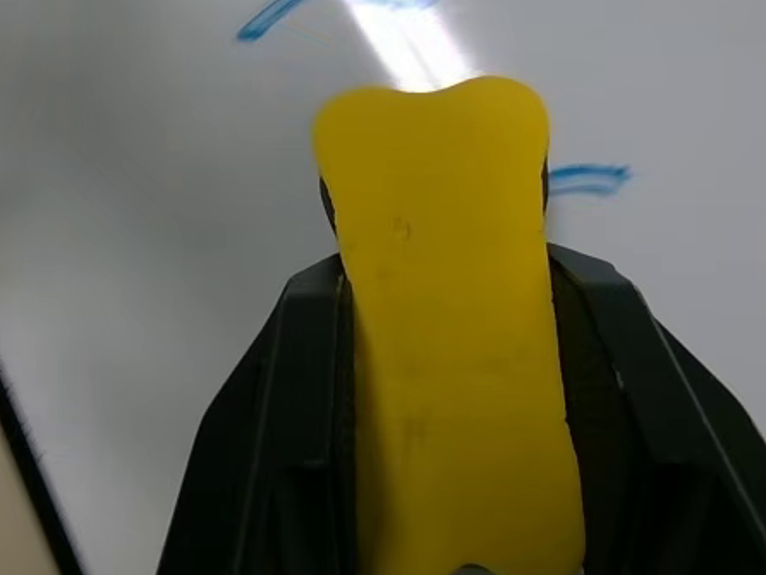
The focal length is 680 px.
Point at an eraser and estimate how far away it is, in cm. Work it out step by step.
Pixel: (449, 320)
Opposite edges: (427, 93), (469, 563)
Size in pixels = √((469 − 427)² + (563 − 93)²) = 472 px
True size ≈ 6.0 cm
Depth = focal length × true size ÷ size in pixels = 680 × 6.0 ÷ 472 = 8.6 cm
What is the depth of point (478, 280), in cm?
8.5
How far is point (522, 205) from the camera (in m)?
0.089
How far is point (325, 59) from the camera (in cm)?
12.6
